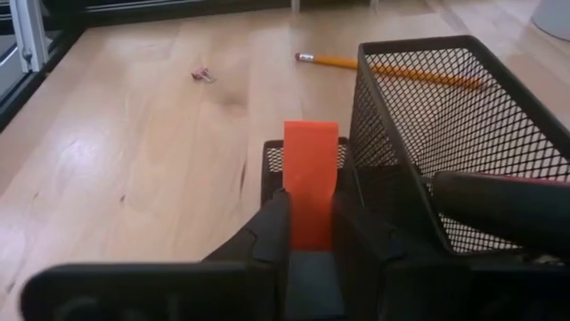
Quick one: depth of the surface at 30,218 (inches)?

The camera is 8.0 inches from the surface at 30,218.

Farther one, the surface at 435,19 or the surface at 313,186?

The surface at 435,19 sits farther back.

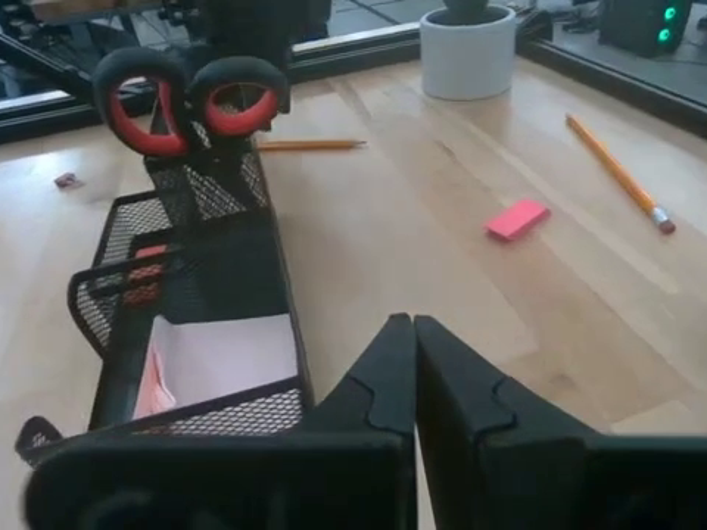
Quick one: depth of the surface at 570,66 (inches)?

The camera is 20.4 inches from the surface at 570,66.

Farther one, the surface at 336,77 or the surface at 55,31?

The surface at 55,31 sits farther back.

